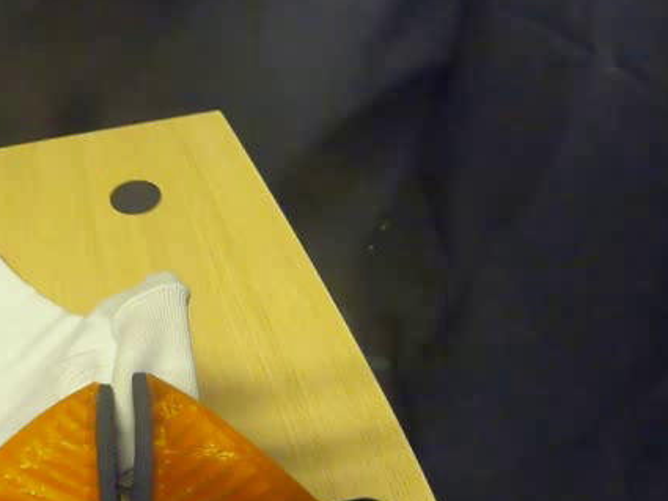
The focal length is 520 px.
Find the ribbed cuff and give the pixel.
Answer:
(156, 329)

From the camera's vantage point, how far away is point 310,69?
63.9 centimetres

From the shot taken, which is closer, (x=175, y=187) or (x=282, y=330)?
(x=282, y=330)

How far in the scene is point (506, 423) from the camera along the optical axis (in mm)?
684

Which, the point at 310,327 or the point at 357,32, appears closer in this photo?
the point at 310,327

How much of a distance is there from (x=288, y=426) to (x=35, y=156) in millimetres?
458

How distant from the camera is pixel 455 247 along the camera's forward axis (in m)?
0.763

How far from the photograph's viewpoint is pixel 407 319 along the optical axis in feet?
2.933

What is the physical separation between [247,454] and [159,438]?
0.071ft

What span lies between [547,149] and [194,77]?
0.455 metres

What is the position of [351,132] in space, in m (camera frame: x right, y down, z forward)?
(0.032, -0.197, 0.755)

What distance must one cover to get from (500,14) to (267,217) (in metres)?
0.416

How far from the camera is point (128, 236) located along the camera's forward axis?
18.19 inches

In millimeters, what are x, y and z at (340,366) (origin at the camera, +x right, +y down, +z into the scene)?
(11, 106, 408)

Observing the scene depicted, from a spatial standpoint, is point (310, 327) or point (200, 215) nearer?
point (310, 327)

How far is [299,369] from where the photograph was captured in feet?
1.306

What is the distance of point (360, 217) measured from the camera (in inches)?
36.15

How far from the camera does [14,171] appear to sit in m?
0.494
